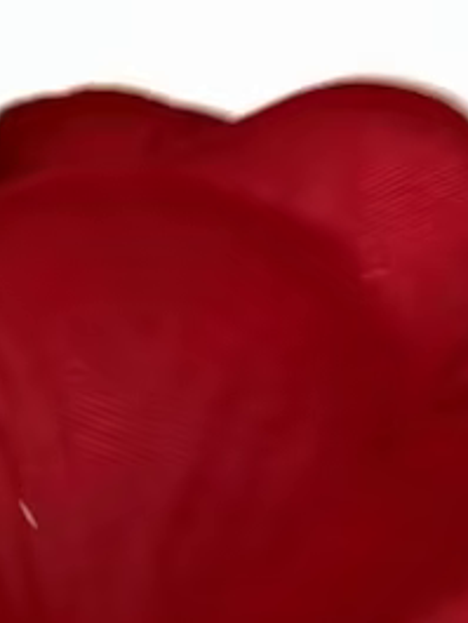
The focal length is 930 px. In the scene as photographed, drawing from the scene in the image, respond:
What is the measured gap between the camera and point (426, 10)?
0.430 metres

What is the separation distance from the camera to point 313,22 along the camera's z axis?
41.2 centimetres

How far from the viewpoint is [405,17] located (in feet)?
1.396

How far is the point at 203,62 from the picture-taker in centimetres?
39.1

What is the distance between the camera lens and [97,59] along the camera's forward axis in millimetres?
379

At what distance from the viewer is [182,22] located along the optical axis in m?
0.395

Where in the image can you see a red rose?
(203, 466)

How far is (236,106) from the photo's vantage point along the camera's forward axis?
15.37 inches
